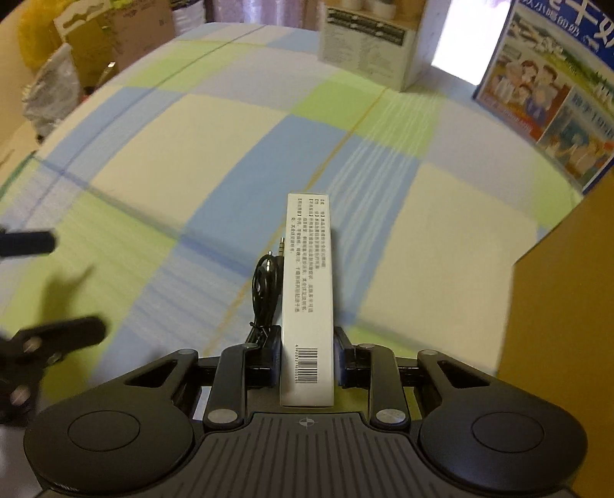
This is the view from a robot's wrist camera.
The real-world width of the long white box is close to 0.023 metres.
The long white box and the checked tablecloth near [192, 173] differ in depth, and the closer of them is the long white box.
